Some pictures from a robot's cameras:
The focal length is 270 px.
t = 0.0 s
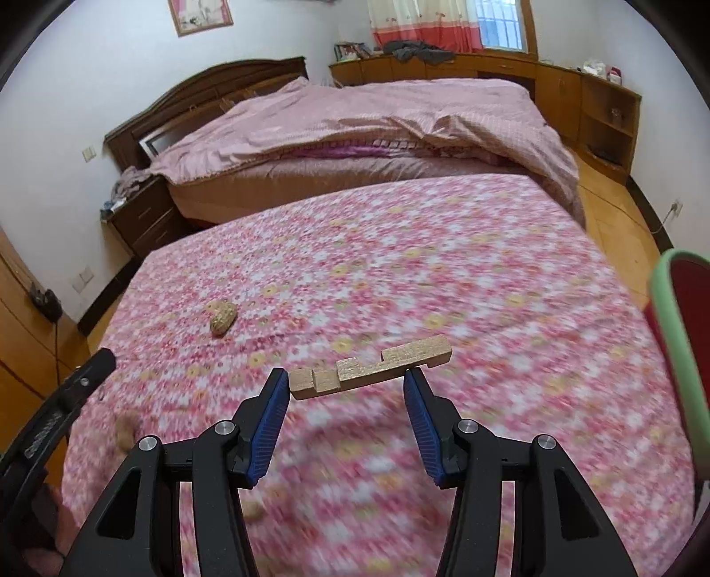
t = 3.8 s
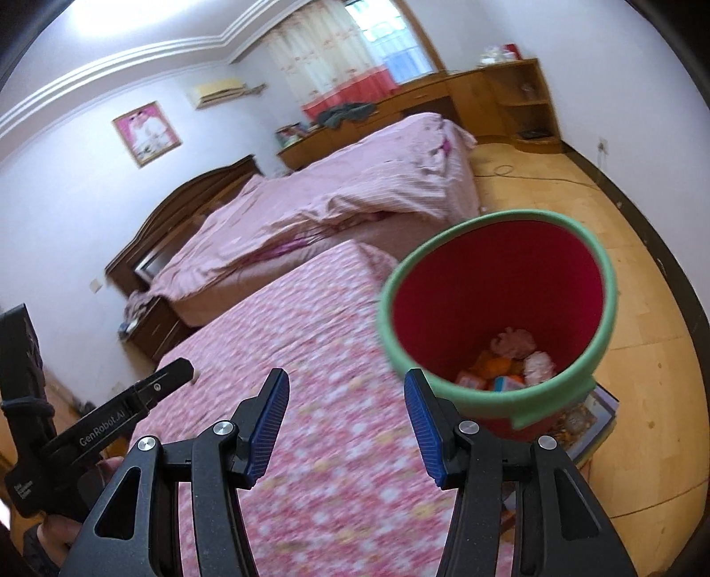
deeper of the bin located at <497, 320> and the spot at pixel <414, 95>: the spot at pixel <414, 95>
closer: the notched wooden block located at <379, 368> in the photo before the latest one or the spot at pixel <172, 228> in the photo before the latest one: the notched wooden block located at <379, 368> in the photo before the latest one
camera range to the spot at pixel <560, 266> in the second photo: 25 centimetres
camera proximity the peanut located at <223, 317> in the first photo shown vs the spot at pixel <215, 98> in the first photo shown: the peanut located at <223, 317> in the first photo shown
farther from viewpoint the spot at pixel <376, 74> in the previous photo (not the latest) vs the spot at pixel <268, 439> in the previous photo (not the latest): the spot at pixel <376, 74> in the previous photo (not the latest)
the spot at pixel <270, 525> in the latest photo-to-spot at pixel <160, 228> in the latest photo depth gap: 170 centimetres
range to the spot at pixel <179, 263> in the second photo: 177 centimetres
